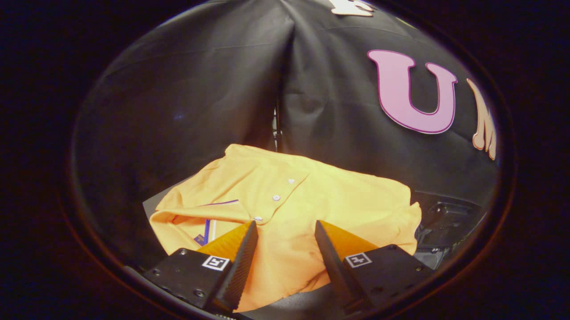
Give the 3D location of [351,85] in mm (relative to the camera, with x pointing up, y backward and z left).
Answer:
(292, -365, -199)

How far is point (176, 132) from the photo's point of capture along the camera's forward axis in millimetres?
271

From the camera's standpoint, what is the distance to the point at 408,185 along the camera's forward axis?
397mm

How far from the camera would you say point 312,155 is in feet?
1.82

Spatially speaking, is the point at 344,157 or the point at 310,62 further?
the point at 344,157

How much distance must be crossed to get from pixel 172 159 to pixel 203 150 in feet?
0.32

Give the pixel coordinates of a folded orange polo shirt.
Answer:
(307, 196)

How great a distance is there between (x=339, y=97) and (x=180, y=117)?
18.54 inches

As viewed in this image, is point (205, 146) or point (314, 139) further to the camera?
point (314, 139)

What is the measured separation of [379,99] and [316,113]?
0.22 meters

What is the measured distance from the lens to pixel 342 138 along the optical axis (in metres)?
0.49

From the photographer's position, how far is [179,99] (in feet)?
0.78

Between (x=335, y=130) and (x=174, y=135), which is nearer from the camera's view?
(x=174, y=135)

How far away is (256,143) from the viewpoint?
46.5 centimetres

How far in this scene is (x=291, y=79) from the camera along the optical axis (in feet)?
1.36

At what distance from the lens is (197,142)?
32.7cm

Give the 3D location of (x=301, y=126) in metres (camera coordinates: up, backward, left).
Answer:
(0.160, -0.499, -0.045)
